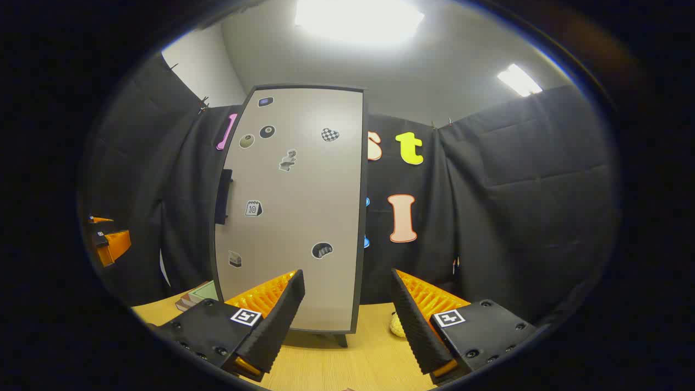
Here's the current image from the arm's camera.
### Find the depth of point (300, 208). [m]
about 0.379 metres

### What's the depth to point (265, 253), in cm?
about 35.1 centimetres

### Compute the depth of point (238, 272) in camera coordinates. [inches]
about 13.1 inches

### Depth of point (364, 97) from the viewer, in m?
about 0.454 metres

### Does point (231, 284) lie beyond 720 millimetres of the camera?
no

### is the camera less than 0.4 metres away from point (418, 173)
no

